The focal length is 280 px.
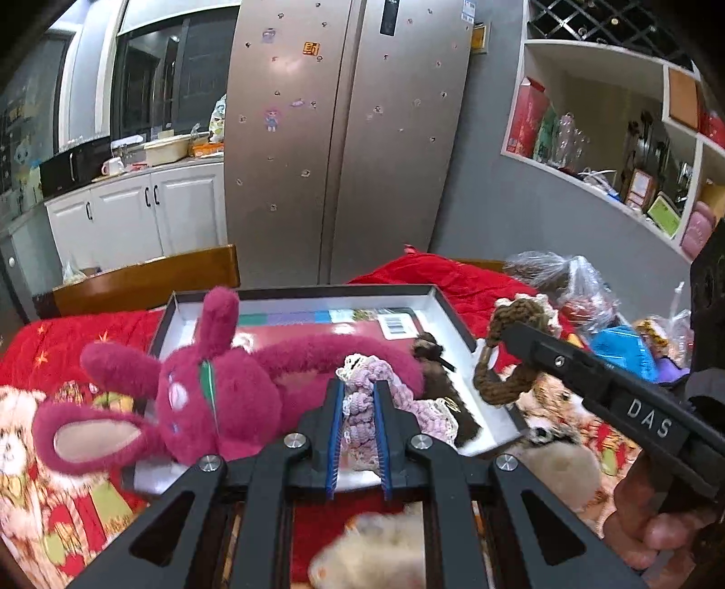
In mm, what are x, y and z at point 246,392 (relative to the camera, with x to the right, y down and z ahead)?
(-69, 51, 161)

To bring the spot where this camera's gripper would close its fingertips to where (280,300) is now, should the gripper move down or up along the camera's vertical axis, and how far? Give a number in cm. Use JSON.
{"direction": "up", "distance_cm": 4.8}

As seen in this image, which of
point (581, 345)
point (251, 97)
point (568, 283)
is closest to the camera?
point (581, 345)

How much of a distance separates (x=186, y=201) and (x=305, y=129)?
79.8 cm

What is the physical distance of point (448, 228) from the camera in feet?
3.915

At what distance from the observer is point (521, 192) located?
76.6 cm

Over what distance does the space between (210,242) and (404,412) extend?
5.202ft

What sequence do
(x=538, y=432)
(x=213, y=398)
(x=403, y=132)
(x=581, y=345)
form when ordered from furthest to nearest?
(x=403, y=132) → (x=581, y=345) → (x=538, y=432) → (x=213, y=398)

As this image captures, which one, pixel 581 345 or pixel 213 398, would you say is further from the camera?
pixel 581 345

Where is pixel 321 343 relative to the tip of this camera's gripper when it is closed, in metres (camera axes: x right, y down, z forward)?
(-0.026, -0.012, 0.072)

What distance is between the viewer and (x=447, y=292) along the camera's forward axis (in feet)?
1.280

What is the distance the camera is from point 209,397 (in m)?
0.149

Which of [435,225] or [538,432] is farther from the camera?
[435,225]

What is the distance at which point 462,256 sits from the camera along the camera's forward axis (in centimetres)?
113.0

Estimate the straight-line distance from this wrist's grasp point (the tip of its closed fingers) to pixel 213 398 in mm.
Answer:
92

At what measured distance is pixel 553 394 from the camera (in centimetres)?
25.8

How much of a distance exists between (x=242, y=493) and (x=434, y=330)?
28.5 cm

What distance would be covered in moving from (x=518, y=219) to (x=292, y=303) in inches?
34.15

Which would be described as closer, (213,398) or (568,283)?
(213,398)

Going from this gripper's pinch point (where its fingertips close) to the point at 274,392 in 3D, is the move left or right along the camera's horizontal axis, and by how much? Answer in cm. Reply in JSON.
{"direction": "left", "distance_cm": 5.6}

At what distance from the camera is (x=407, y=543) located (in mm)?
110

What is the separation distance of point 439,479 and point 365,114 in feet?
3.546

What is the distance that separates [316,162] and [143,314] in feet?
2.794

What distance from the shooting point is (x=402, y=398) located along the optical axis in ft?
0.417

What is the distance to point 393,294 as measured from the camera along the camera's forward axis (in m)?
0.333

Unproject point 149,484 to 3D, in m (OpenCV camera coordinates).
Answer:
(-0.140, 0.116, 0.121)

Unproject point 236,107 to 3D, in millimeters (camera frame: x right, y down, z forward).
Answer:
(-410, -703, 694)
